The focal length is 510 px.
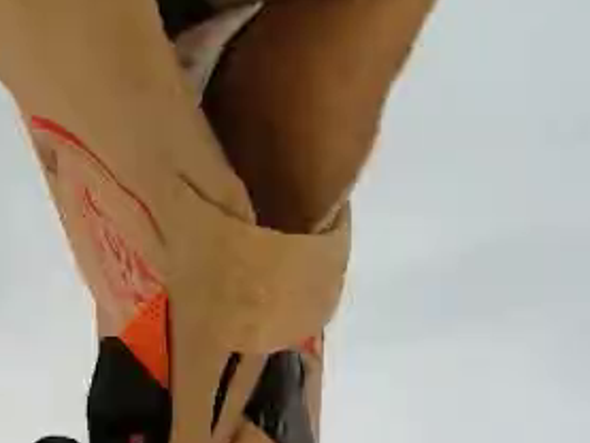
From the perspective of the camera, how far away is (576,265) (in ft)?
2.334

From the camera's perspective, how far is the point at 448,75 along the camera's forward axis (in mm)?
582

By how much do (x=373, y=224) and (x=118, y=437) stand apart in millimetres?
541

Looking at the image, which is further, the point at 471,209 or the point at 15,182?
the point at 471,209

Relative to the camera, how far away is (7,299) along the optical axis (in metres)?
0.596

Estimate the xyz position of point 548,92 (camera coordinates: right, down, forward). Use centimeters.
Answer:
(25.5, -13.3, 61.1)

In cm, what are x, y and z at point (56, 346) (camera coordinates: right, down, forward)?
(-32.0, 17.1, 63.4)

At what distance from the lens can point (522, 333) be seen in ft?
2.437

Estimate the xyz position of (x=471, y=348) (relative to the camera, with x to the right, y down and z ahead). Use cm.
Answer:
(22.5, 17.0, 74.1)

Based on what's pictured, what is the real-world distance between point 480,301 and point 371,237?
173 millimetres

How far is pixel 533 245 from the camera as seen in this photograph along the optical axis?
68.9 centimetres

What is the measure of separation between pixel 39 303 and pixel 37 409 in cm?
18.4

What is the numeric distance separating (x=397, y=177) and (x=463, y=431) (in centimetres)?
41.7

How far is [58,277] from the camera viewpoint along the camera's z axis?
1.959 feet

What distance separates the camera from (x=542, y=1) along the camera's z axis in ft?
1.871

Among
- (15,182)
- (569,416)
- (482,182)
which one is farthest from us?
(569,416)

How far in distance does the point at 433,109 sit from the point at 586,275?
30.6 centimetres

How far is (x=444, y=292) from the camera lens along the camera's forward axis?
2.293 feet

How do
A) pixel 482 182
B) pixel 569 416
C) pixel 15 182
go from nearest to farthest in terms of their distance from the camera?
pixel 15 182 < pixel 482 182 < pixel 569 416

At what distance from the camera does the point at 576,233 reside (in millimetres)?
691

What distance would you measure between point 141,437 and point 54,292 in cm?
55.8
